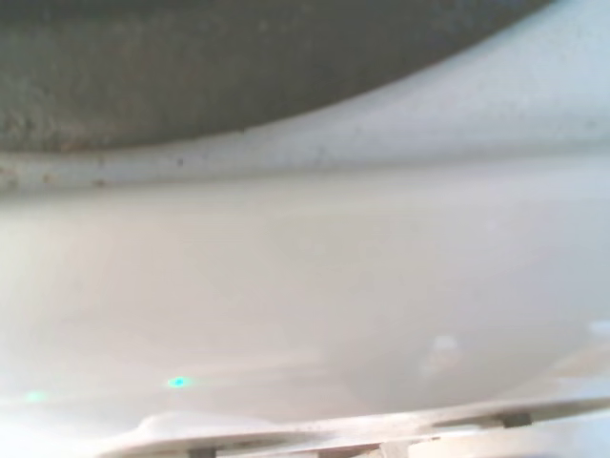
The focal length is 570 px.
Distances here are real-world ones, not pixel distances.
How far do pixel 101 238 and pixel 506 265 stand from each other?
47mm

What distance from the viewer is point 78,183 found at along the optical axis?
2.84 inches

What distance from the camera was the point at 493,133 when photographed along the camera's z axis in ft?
0.242

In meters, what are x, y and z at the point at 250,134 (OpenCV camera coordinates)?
(-0.008, -0.012, 0.072)

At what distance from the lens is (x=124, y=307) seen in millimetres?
66

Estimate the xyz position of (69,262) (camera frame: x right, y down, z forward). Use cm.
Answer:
(-2.7, 0.3, 6.4)

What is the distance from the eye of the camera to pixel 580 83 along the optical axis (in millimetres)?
74

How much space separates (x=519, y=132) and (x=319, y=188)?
0.092ft

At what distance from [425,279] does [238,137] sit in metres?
0.029

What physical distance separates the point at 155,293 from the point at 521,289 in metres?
0.043

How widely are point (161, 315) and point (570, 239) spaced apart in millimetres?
48

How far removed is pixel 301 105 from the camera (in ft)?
0.222

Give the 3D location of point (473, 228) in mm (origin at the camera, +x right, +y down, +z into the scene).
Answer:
(19, 0, 67)

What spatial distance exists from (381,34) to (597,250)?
36mm

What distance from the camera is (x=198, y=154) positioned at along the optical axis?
2.87 inches

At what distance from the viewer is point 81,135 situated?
6.7 cm

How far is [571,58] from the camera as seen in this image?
0.241ft

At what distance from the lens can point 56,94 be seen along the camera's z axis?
0.066 m
